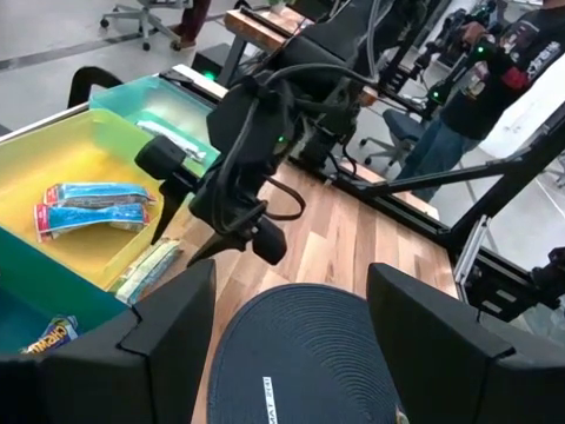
[request] farther from camera: pixel x=534, y=252 or pixel x=126, y=59?
[reply] Pixel x=534, y=252.
[request] Is pixel x=270, y=32 less than 2ft from the camera?
[reply] Nope.
[request] Can you tell if pixel x=192, y=25 is closer to the camera than pixel x=273, y=64?
[reply] Nope.
[request] Please give distance of pixel x=192, y=25 from pixel x=385, y=237.
[reply] 9.9ft.
[request] does pixel x=384, y=404 sit further than 0.7ft away from the lens
[reply] Yep.
[request] Please tell me the depth of pixel x=385, y=237 as seen from the camera.
[reply] 2.6ft.
[request] Measure pixel x=534, y=252 to pixel x=270, y=32, straight line.
[reply] 9.8ft.
[request] Tell me how far it is between pixel x=126, y=59 and pixel x=273, y=64.
[reply] 8.7ft.
